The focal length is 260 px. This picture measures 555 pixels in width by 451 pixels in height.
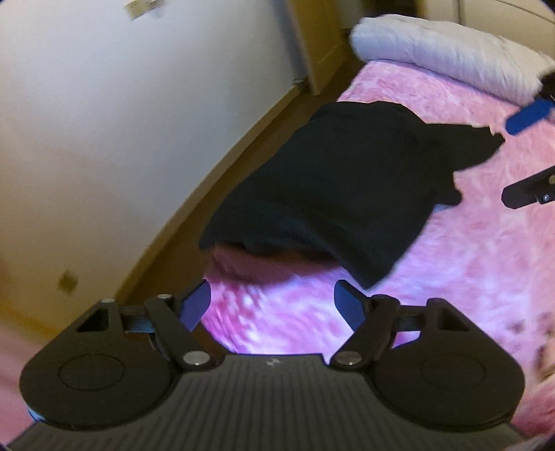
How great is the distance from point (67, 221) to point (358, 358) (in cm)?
92.4

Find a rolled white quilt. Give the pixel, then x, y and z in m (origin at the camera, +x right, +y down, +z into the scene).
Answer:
(444,59), at (0.447, -0.448, 0.467)

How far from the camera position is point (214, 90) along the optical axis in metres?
0.943

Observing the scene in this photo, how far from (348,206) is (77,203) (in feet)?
2.685

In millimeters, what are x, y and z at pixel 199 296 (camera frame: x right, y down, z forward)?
(-36, 32, 120)

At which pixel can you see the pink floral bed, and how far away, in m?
[468, 264], 0.296 m

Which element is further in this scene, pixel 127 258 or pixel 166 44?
pixel 127 258

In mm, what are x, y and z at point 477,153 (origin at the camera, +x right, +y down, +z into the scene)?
(389, -145, 372)

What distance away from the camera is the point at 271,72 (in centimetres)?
113.2

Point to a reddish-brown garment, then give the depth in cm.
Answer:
[250, 265], 30.9 cm

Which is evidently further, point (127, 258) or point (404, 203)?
point (127, 258)

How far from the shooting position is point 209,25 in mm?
767

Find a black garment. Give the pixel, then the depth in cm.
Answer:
(333, 194), 34.8 cm

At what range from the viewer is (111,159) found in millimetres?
725

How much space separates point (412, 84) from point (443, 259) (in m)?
0.479

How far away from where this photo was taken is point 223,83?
0.962m

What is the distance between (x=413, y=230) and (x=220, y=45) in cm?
101.0

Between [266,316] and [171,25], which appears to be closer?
[266,316]

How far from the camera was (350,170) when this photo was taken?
37.2 centimetres

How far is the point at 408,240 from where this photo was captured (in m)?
0.320

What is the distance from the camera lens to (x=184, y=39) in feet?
2.386
